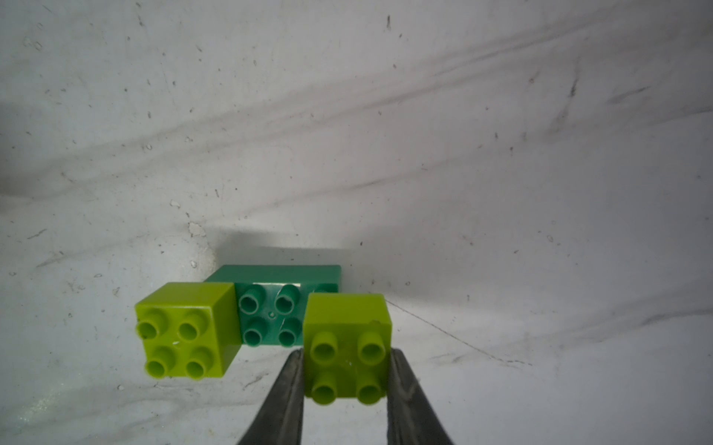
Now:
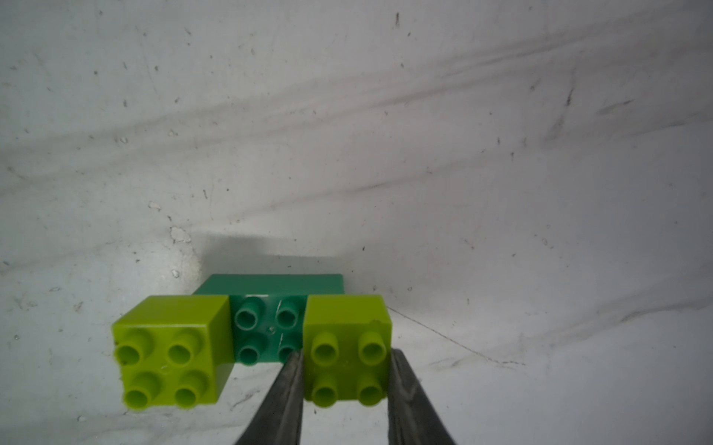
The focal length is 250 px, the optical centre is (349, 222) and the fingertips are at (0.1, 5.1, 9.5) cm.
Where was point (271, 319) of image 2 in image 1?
[271, 305]
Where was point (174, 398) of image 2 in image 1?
[186, 369]
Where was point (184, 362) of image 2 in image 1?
[192, 338]
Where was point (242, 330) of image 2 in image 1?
[246, 314]
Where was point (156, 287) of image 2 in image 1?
[177, 276]
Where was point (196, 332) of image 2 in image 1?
[202, 313]
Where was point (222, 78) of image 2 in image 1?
[229, 88]
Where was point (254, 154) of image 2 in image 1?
[258, 156]
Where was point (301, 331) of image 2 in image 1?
[300, 323]
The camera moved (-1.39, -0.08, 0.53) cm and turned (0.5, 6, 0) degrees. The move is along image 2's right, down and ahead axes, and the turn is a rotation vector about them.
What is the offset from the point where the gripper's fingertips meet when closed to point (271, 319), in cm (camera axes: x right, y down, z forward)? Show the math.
Same point in image 1: (271, 305)
Lens distortion: small
Without the rotation = (271, 305) rotated by (-0.5, -6, 0) degrees = (241, 311)
Parallax in x = 241 - 271 = -30 px
Pixels from centre = 241 - 349 = -108 px
Depth = (focal length * move right - pixels from centre * move ahead) / parallax = (250 * (-1.39) - (-108) * 0.53) / (-30) = (-347.5 - (-57.24)) / (-30) = -290.26 / (-30) = 9.7 cm
Right of the camera ~ -3.0 cm
Down from the camera ~ 3.5 cm
Offset = (right, down, depth) - fingertips = (-3.0, 3.5, 9.7) - (0.1, 5.1, 9.5) = (-3.1, -1.6, 0.2) cm
Between the fingers? maybe
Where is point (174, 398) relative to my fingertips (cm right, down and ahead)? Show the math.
Same point in image 1: (186, 369)
Lens distortion: small
Without the rotation = (186, 369) rotated by (-0.5, -6, 0) degrees = (145, 384)
Parallax in x = 145 - 174 = -29 px
Pixels from centre = 145 - 349 = -204 px
Depth = (focal length * move right - pixels from centre * move ahead) / parallax = (250 * (-1.39) - (-204) * 0.53) / (-29) = (-347.5 - (-108.12)) / (-29) = -239.38 / (-29) = 8.3 cm
Right of the camera ~ -5.8 cm
Down from the camera ~ 5.5 cm
Offset = (right, down, depth) - fingertips = (-5.8, 5.5, 8.3) - (0.1, 5.1, 9.5) = (-5.9, 0.4, -1.2) cm
Between the fingers? no
